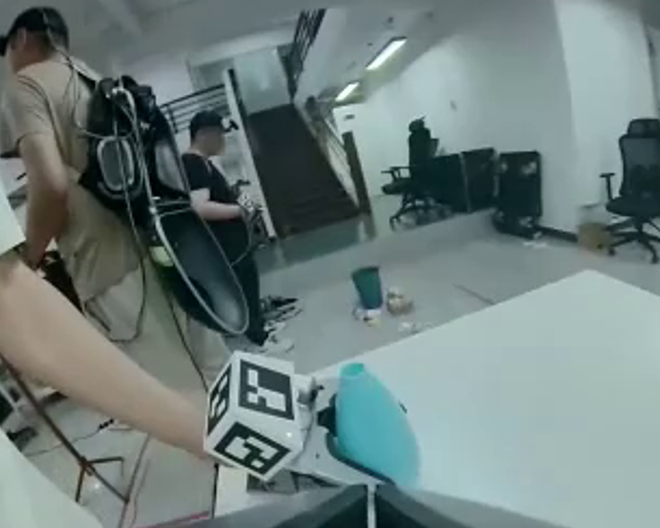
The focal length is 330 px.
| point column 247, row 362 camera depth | 27.3 cm |
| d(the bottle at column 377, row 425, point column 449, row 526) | 22.5 cm |
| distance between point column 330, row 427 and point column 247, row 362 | 10.3 cm |
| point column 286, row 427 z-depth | 23.5 cm |
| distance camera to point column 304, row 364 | 235.4 cm |
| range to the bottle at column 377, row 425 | 27.1 cm |
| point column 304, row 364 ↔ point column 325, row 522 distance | 239.1 cm |
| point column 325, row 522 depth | 7.1 cm |
